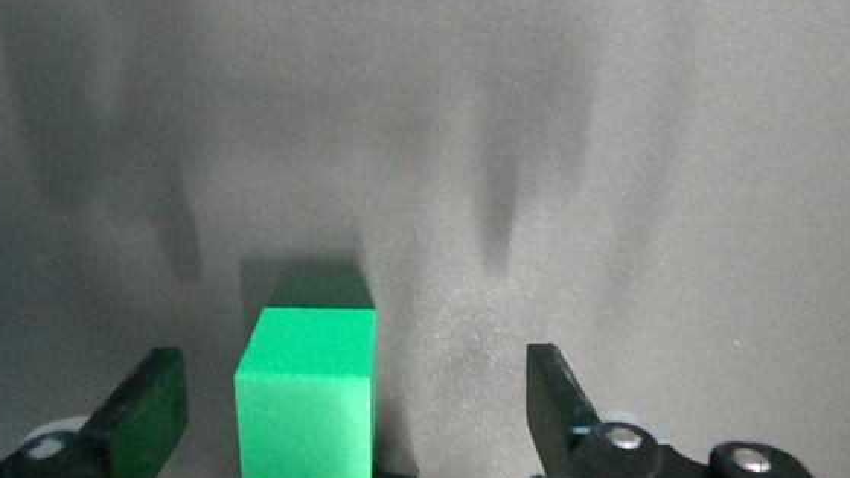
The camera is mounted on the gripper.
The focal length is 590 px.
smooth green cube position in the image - (x=305, y=414)
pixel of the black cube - not visible
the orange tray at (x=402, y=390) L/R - orange tray not found
